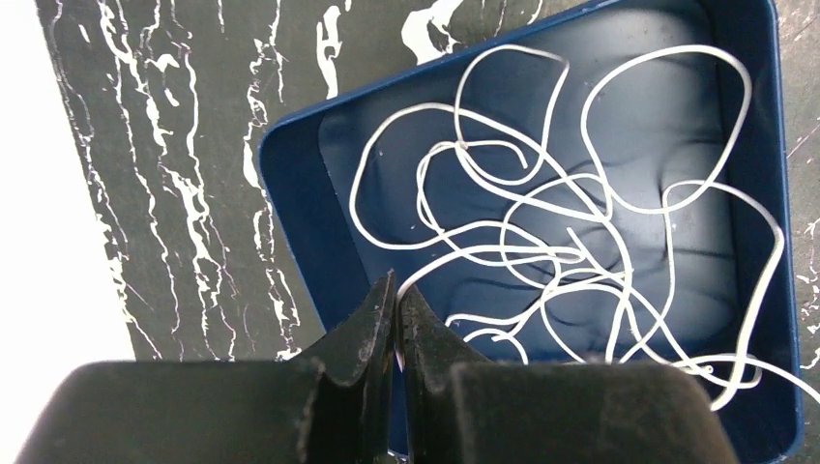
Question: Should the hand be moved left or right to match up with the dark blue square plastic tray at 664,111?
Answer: Right, I think.

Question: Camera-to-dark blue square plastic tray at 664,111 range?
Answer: The dark blue square plastic tray at 664,111 sits about 18 cm away.

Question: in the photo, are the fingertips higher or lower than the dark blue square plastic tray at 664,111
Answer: The fingertips are lower in the photo.

